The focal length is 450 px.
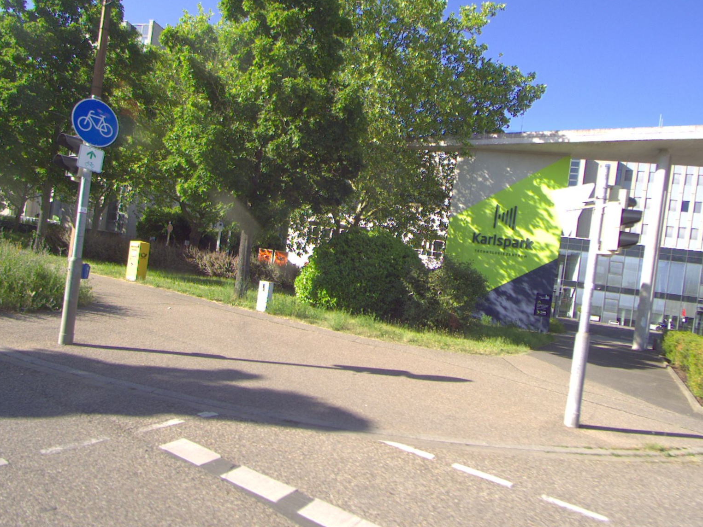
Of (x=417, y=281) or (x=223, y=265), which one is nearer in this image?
(x=417, y=281)

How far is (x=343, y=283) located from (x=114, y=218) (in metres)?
50.2

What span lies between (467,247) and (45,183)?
63.6ft

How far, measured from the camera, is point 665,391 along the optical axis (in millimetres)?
9659

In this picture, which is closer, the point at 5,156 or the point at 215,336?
the point at 215,336

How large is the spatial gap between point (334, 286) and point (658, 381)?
8.64 m

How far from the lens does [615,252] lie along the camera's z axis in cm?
566

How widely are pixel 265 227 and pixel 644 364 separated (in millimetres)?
12005

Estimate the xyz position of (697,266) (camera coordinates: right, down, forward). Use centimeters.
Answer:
(3273, 31, 4421)

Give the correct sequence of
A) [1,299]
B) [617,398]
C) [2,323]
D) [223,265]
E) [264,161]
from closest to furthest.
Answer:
[2,323] → [1,299] → [617,398] → [264,161] → [223,265]

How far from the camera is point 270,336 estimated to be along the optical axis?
8.72 meters

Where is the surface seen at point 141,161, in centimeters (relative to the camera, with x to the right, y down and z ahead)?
(-1258, -589, 2686)

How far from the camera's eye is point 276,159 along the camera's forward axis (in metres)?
12.7

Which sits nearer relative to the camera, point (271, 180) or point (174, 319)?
point (174, 319)

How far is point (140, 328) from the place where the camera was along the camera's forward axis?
768 centimetres

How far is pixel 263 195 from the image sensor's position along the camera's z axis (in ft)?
44.0

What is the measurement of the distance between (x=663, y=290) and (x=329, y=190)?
146 ft

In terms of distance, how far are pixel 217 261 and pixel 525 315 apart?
53.4 feet

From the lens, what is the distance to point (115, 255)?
27355 mm

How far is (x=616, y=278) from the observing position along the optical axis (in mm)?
45901

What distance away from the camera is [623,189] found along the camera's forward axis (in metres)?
6.11

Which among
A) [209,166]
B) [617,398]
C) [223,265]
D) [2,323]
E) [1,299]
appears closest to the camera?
[2,323]

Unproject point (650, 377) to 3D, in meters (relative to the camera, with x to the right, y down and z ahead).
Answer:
(7.36, 2.70, 11.42)
